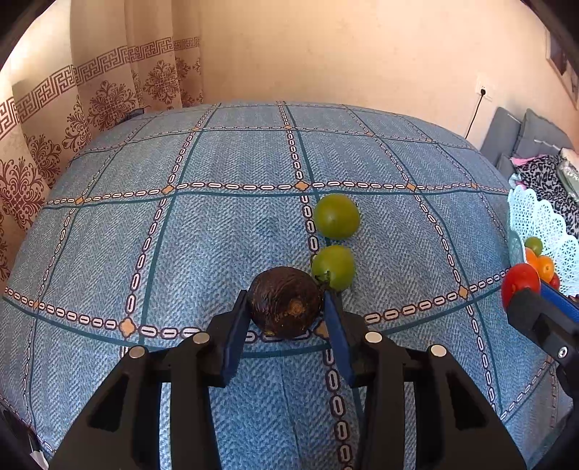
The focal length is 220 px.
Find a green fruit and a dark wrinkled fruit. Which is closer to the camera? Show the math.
Green fruit: at (336, 216), depth ≈ 15.0 cm
Dark wrinkled fruit: at (284, 296), depth ≈ 10.8 cm
Comparison: 10.8 < 15.0
Closer: dark wrinkled fruit
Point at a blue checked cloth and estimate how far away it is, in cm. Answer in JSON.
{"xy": [165, 217], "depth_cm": 16.4}
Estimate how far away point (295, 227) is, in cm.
17.4
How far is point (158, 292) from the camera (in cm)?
12.7
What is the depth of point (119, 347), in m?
0.099
